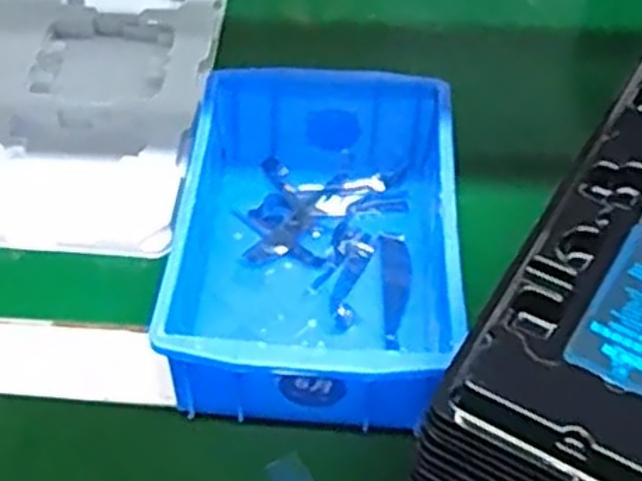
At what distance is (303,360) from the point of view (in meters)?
0.371

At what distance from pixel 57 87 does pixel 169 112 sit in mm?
87

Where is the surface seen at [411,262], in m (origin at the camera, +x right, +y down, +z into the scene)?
(0.047, 0.012, 0.486)

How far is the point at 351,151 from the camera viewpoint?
1.724 feet

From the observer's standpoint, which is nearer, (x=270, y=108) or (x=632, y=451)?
(x=632, y=451)

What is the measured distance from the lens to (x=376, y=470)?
16.19 inches

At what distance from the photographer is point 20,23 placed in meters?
0.625

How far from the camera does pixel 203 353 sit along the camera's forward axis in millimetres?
368

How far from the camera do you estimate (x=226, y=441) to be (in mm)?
409

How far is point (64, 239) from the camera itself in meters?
0.490

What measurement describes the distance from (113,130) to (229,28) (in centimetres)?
15.3

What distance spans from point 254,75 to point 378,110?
0.240 ft

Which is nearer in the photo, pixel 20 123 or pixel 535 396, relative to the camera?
pixel 535 396

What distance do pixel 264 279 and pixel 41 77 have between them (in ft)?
0.774

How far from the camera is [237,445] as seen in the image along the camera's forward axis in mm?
409

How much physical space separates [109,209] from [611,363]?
0.975ft

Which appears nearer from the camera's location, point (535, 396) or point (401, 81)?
point (535, 396)

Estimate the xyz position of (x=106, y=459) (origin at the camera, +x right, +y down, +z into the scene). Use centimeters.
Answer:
(-9.9, 10.1, 40.2)

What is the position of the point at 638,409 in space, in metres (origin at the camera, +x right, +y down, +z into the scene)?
(0.096, 0.052, 0.285)

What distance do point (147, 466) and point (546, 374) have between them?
0.194 m

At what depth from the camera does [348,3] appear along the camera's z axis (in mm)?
743
